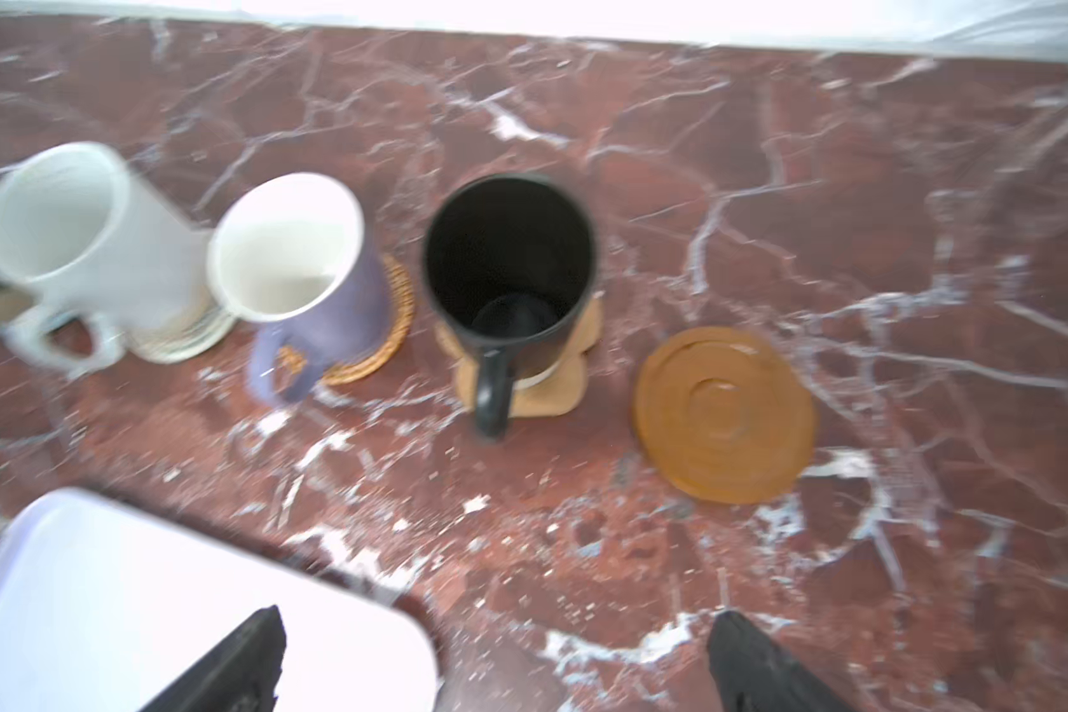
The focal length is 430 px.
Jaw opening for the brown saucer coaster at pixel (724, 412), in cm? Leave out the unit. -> 11.2
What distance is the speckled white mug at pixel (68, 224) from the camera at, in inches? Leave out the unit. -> 11.5
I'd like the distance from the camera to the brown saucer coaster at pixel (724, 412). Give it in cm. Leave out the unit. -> 27.4
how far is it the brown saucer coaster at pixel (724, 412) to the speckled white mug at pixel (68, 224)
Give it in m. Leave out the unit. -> 0.453
